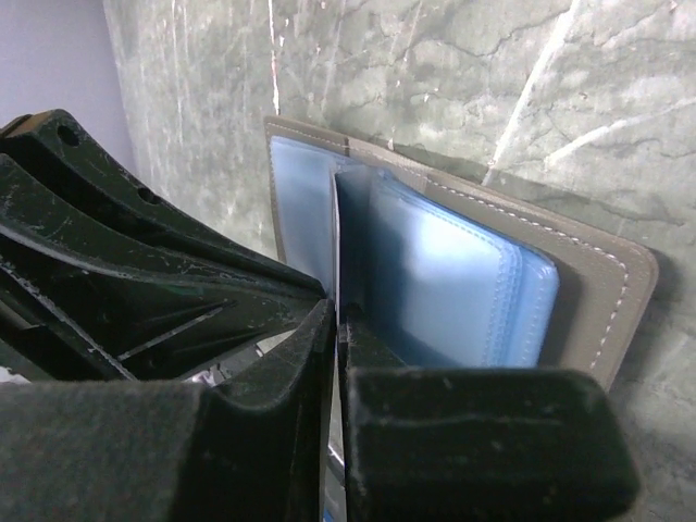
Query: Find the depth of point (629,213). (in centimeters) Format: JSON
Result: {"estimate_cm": 8.0}
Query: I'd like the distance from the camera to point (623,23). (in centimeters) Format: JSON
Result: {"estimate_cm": 7.4}
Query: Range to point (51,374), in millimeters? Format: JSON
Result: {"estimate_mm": 147}
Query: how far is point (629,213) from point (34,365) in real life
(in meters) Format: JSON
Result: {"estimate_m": 0.178}
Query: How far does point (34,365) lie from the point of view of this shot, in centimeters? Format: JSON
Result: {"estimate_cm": 14.3}
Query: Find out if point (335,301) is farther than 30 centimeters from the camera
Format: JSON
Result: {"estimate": false}
